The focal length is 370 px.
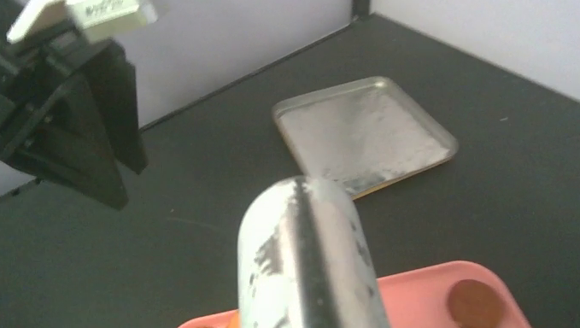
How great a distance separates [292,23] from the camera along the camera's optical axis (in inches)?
26.84

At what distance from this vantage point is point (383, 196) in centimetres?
41.7

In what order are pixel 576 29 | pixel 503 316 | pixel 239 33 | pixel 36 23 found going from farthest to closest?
pixel 239 33 → pixel 576 29 → pixel 503 316 → pixel 36 23

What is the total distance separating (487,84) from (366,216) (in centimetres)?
30.7

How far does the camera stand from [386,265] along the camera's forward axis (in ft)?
1.19

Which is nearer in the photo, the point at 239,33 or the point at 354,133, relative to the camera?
the point at 354,133

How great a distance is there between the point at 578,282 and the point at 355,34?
1.653ft

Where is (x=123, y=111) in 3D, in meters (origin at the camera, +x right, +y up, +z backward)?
(-0.117, 0.037, -0.261)

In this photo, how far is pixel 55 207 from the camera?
450 millimetres

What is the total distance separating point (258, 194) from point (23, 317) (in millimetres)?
256

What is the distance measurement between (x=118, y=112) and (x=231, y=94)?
323 millimetres

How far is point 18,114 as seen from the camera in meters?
0.20

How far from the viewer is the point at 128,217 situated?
42.9 centimetres

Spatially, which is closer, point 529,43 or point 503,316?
point 503,316

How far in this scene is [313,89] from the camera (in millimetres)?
564

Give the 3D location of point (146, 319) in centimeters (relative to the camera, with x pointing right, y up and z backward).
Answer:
(-13.2, -14.3, -34.7)

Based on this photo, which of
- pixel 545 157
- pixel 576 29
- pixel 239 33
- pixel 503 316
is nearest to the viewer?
pixel 503 316

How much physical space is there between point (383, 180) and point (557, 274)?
187 millimetres

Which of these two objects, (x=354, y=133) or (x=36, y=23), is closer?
(x=36, y=23)

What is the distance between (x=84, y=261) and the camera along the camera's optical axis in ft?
1.29

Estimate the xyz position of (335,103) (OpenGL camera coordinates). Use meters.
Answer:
(0.065, 0.087, -0.528)

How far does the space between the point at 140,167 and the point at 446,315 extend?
28.6 centimetres

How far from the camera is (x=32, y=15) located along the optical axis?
18.3 centimetres
